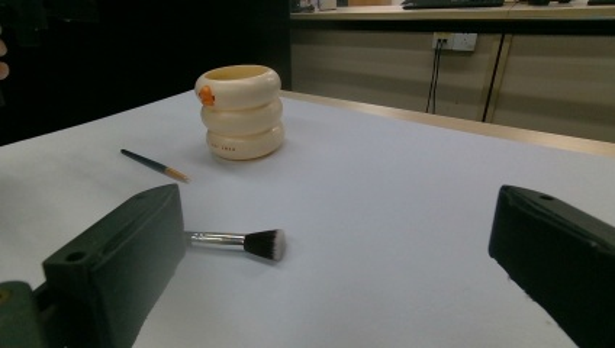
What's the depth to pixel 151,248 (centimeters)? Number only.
7.2

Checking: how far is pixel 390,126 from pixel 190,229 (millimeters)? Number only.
312

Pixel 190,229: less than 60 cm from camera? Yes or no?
Yes.

